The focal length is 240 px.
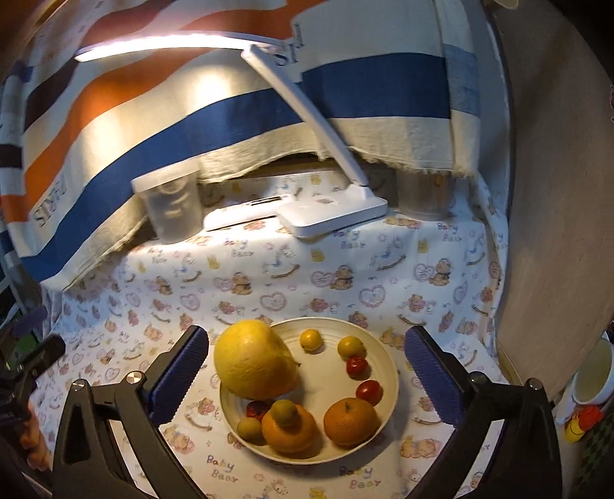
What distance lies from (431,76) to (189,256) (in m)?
0.339

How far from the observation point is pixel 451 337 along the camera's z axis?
28.9cm

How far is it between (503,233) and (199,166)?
42.9 centimetres

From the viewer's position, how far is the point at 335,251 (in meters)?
0.272

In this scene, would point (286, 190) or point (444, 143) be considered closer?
point (444, 143)

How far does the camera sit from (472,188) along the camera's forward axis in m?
0.261

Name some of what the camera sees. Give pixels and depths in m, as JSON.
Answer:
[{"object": "white cloth", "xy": [345, 276], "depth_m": 0.289}, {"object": "big yellow pomelo", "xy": [253, 361], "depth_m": 0.189}, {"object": "cream plate", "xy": [388, 368], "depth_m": 0.229}, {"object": "white desk lamp", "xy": [334, 214], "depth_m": 0.258}]

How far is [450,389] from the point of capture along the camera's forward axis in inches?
2.44

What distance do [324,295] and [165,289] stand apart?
0.239 meters

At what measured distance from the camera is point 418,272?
277mm

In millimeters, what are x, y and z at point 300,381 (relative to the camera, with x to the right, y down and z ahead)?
(-8, 141, 246)

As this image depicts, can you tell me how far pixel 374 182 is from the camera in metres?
0.344

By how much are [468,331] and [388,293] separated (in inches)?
6.34

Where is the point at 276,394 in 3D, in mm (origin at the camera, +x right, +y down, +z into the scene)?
(-30, 131, 199)

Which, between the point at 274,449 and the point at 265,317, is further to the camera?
the point at 265,317

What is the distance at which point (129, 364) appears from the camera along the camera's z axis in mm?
267

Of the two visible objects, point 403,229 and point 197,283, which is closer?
point 403,229

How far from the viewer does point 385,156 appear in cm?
21.4
